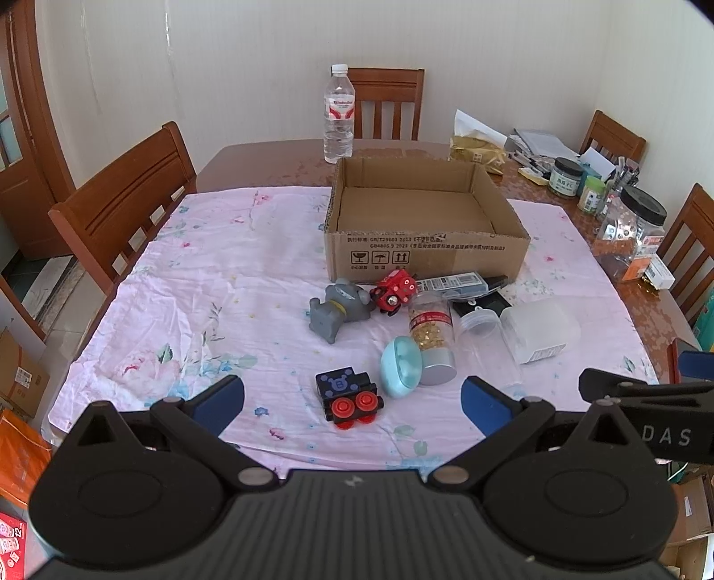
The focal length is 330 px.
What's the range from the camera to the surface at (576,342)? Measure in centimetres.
It's about 34.8 centimetres away.
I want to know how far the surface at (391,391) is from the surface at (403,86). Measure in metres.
That's roughly 1.321 metres.
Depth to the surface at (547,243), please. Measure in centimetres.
Looks like 49.1 centimetres.
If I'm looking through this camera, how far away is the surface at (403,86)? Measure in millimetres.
About 1171 millimetres.
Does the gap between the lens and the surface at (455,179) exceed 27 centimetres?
yes
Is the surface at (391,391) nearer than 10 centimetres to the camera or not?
no
